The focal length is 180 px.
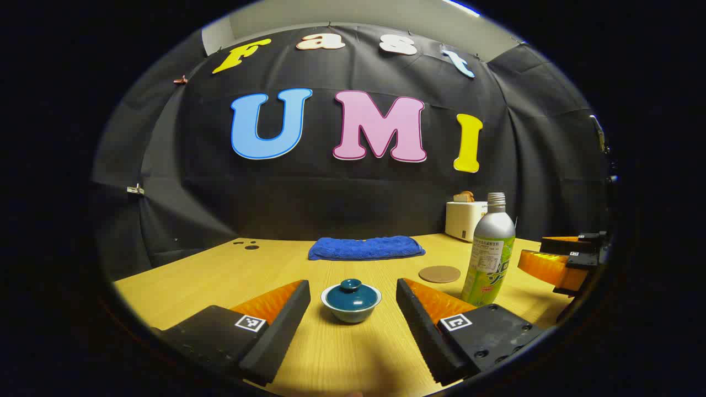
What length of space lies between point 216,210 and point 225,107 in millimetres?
499

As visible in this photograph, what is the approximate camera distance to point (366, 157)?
621 mm

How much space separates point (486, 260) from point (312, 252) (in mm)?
455

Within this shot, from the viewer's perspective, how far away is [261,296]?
10.0cm

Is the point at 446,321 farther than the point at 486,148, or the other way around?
the point at 486,148

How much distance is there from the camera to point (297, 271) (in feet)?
1.32

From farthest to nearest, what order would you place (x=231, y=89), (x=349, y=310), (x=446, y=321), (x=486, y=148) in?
(x=486, y=148), (x=231, y=89), (x=349, y=310), (x=446, y=321)

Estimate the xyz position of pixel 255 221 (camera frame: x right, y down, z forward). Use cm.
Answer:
(-39.3, 8.6, 64.1)

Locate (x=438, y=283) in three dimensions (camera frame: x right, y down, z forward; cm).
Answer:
(17.0, 17.9, 28.5)

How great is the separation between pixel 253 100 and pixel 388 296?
32.10 inches

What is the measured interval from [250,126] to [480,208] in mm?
895

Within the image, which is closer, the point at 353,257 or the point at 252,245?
the point at 353,257

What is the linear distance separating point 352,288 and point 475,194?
2.484ft

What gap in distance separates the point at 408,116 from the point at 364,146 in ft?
0.77

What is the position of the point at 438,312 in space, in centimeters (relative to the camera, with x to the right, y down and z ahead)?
(5.3, 7.6, 7.8)

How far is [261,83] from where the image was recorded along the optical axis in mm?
492

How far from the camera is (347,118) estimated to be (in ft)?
1.89

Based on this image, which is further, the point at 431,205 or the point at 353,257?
the point at 431,205

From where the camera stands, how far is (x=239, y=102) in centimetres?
48.7

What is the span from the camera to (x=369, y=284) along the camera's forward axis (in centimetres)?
33.1

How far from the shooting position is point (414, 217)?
27.50 inches

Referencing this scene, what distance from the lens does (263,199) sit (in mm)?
619

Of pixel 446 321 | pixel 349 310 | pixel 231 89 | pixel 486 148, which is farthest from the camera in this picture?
pixel 486 148
